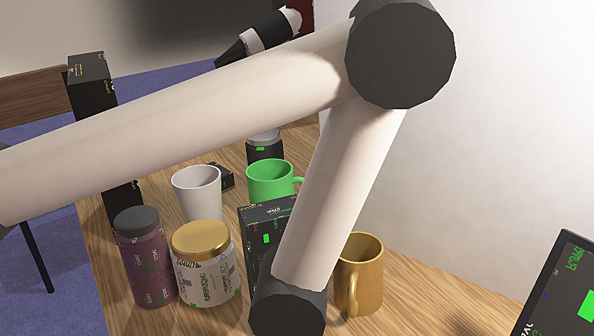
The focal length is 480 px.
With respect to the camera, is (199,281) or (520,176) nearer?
(520,176)

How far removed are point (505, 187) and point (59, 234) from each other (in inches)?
96.19

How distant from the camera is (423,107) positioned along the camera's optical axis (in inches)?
23.82

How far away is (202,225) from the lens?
666 mm

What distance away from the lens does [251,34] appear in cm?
111.5

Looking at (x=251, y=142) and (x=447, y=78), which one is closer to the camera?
(x=447, y=78)

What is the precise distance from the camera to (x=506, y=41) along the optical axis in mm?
509

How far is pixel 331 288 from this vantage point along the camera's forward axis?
2.222ft

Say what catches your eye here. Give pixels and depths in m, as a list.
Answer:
- mug (359, 275): 0.594 m
- jar (204, 263): 0.620 m
- cup (199, 197): 0.743 m

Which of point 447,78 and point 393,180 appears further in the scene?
point 393,180

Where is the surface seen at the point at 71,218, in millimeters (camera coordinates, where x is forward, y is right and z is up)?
(2623, -1229, -273)

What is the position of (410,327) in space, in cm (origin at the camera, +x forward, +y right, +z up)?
(60.6, 14.2, -20.0)

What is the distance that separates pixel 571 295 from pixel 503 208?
182 mm

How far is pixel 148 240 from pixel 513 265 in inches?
18.26

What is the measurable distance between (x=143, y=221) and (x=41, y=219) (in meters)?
2.363

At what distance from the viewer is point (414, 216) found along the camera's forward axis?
0.687m

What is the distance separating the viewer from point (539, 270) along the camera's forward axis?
1.951 feet

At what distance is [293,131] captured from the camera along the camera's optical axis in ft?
3.797
